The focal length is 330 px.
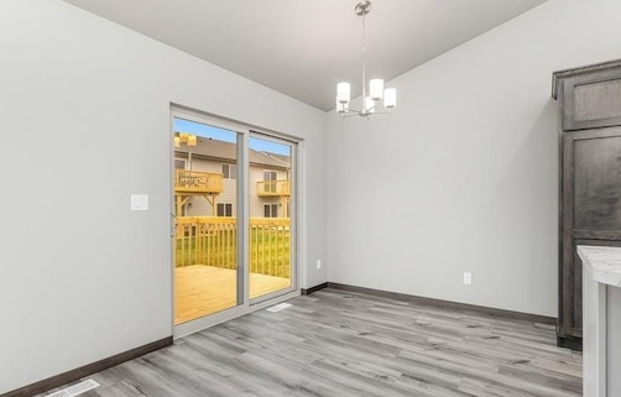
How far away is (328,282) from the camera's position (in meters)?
4.82

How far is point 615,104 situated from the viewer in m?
2.43

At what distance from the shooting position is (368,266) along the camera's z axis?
440 cm

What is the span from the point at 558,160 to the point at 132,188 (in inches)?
138

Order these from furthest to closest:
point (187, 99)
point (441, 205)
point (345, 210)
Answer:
point (345, 210), point (441, 205), point (187, 99)

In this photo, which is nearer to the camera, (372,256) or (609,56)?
(609,56)

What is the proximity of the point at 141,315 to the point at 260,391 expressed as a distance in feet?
4.14

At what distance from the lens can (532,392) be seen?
78.9 inches

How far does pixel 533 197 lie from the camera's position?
3.22 m

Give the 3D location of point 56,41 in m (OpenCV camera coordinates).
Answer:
(-1.71, -1.06, 2.38)

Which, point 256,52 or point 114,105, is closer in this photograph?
point 114,105

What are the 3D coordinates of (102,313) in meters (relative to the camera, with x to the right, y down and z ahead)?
(-1.54, 0.86, 2.55)

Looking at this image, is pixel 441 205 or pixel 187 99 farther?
pixel 441 205

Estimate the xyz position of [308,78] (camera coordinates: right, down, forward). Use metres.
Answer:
(-0.01, -1.40, 3.93)

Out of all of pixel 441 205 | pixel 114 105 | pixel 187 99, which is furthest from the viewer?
pixel 441 205

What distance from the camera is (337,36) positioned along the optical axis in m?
3.28

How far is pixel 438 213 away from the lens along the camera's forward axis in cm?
381

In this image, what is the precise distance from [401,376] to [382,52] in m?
3.17

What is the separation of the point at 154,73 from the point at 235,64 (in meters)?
0.84

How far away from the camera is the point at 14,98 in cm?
220

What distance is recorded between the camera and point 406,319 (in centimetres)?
340

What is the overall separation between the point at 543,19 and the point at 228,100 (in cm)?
327

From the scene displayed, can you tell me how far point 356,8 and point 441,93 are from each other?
4.93 ft
